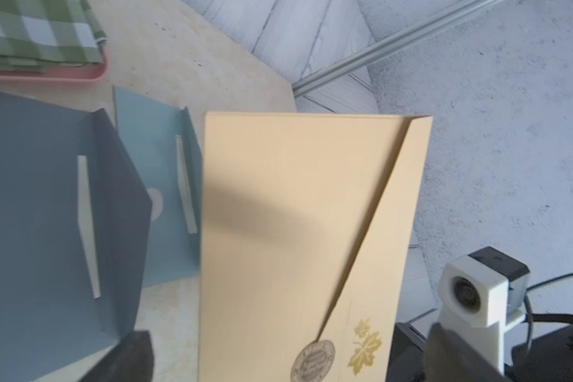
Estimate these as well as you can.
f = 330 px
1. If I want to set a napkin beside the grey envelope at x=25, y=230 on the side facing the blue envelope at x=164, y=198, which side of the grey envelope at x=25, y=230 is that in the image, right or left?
right
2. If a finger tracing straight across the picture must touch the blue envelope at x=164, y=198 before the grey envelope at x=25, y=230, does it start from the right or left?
right
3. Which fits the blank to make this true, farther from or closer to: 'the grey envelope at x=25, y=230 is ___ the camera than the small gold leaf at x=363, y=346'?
farther from
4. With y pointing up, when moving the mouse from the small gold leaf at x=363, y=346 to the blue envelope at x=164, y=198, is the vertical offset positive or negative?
positive
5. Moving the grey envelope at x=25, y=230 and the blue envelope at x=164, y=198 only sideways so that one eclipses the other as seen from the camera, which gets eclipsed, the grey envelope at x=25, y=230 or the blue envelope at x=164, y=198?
the blue envelope
